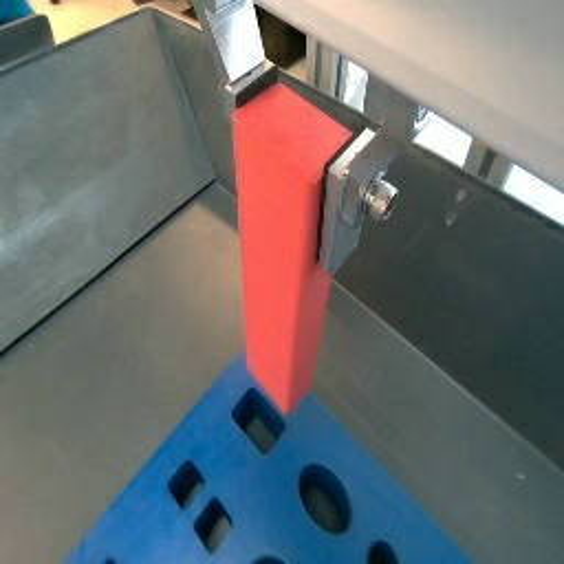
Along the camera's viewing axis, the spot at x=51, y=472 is thirty-two centimetres out.
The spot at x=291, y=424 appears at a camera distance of twenty-nine centimetres.
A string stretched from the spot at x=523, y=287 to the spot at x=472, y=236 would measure five centimetres.
